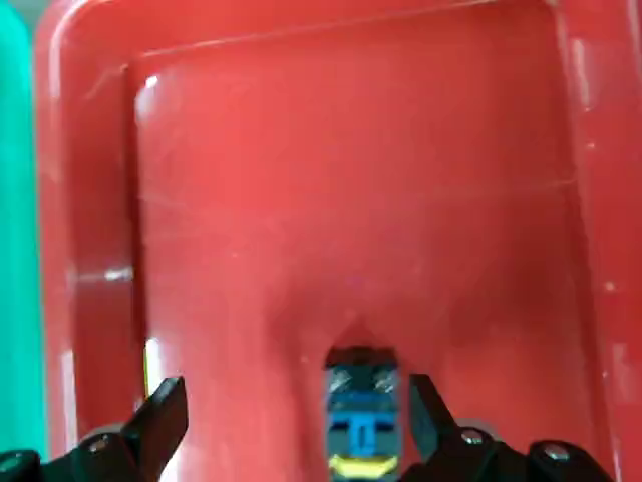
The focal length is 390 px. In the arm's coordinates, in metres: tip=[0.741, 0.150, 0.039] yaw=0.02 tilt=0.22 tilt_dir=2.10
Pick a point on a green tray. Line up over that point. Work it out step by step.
Green tray: pixel (23, 412)
Spot straight below the gripper: (310, 363)
Error right in the picture ≈ -0.127 m
Error up in the picture ≈ -0.018 m
Picture right, in the arm's axes = (cos(yaw), sin(yaw)) = (cos(0.02), sin(0.02)) = (1.000, 0.020)
Picture up, in the arm's axes = (-sin(yaw), cos(yaw)) = (-0.020, 1.000)
Move = error right × picture right + error up × picture up = -0.127 × (1.000, 0.020) + (-0.018) × (-0.020, 1.000) = (-0.127, -0.021) m
New position = tip + move = (0.741, 0.150) + (-0.127, -0.021) = (0.614, 0.129) m
Length of the move = √((-0.127)² + (-0.021)²) = 0.129 m
Lined up before the move (within 0.02 m)? 0.129 ≥ 0.02, so no
